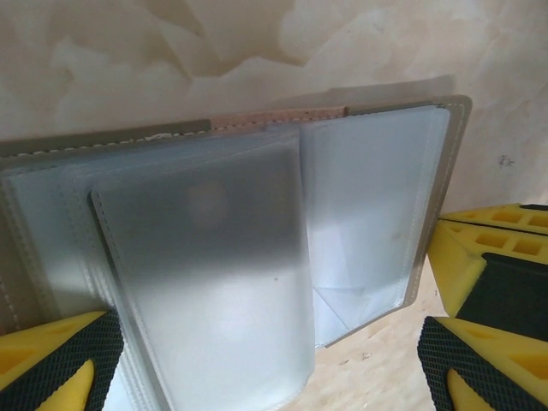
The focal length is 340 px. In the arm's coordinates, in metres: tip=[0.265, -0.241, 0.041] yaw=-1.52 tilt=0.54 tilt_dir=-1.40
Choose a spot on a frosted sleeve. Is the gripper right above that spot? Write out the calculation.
Frosted sleeve: at (206, 274)
Where the gripper would land: (244, 298)
Gap right in the image ≈ -0.011 m
Gap up in the image ≈ 0.013 m
Image right, in the arm's axes = (cos(yaw), sin(yaw)) = (cos(-1.52), sin(-1.52)) = (0.051, -0.999)
Image up, in the arm's axes = (-sin(yaw), cos(yaw)) = (0.999, 0.051)
Move = gap right · image right + gap up · image up = -0.011 · (0.051, -0.999) + 0.013 · (0.999, 0.051) = (0.012, 0.012) m
Target = tip + move = (0.265, -0.241) + (0.012, 0.012) = (0.277, -0.229) m
Length of the move = √(0.012² + 0.012²) = 0.017 m
Lined up (within 0.02 m)? 0.017 < 0.02, so yes
